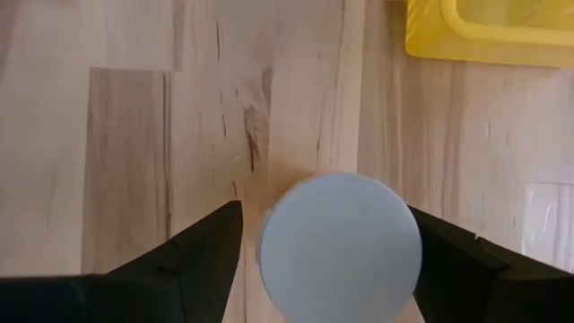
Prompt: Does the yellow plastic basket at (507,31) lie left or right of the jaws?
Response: Right

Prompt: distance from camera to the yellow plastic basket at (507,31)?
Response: Roughly 0.087 m

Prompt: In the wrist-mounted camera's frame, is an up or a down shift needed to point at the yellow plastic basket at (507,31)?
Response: Up

